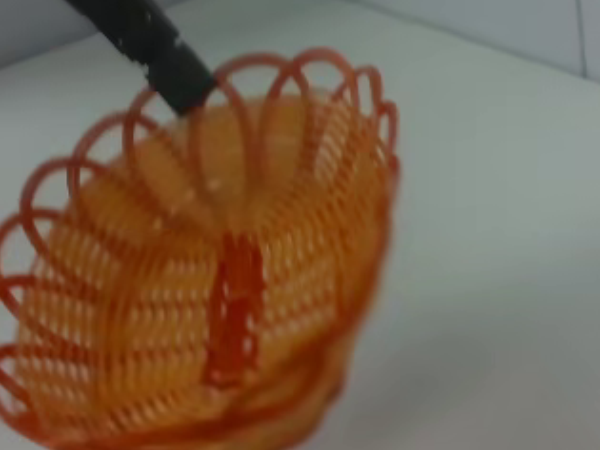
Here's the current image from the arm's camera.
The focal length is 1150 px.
depth at the spot at pixel (545, 294): 50.9 cm.
farther-by the spot at pixel (282, 50) vs the spot at pixel (547, 353): 37.7 cm.
the spot at pixel (439, 155) depth estimate: 64.6 cm.
est. distance the spot at pixel (408, 63) to the spot at pixel (545, 294): 30.2 cm.
the spot at pixel (408, 63) range from camera: 77.4 cm.
